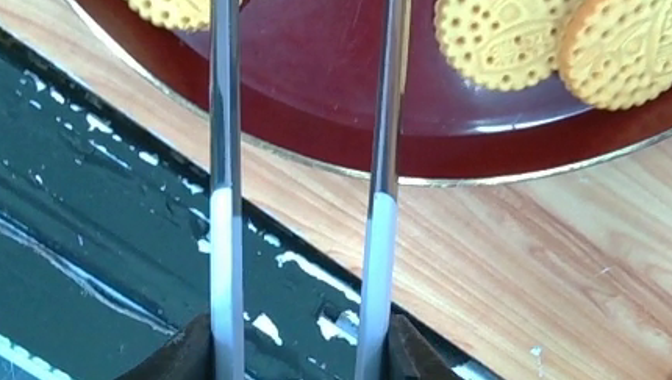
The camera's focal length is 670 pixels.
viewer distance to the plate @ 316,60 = 0.241 metres
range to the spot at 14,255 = 0.284 metres
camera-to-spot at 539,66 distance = 0.224 metres
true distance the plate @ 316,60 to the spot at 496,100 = 0.065 metres
